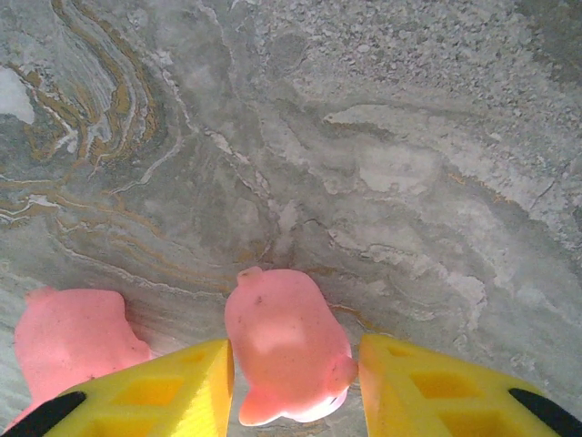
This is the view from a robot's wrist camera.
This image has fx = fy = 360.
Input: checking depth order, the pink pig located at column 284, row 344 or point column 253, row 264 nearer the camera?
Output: pink pig located at column 284, row 344
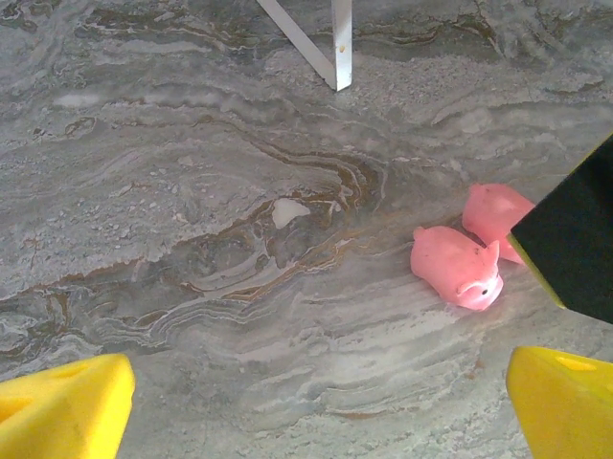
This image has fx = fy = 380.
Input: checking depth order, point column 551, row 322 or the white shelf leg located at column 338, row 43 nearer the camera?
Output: point column 551, row 322
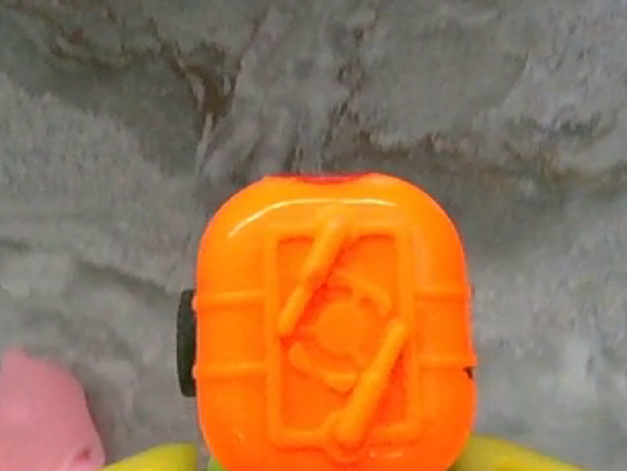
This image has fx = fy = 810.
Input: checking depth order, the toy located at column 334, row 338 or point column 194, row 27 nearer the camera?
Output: toy located at column 334, row 338
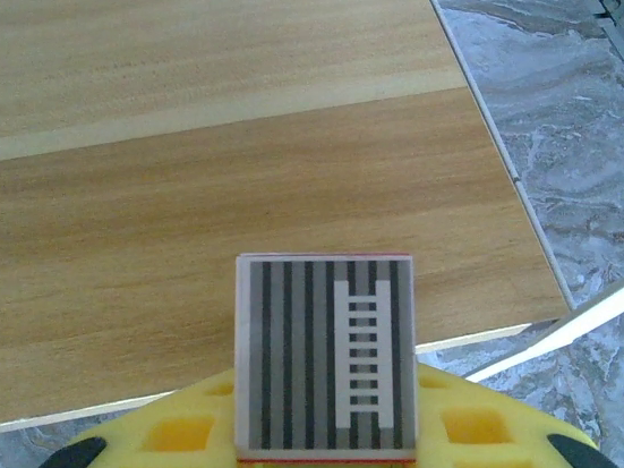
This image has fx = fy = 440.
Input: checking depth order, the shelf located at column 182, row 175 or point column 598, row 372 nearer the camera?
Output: shelf located at column 182, row 175
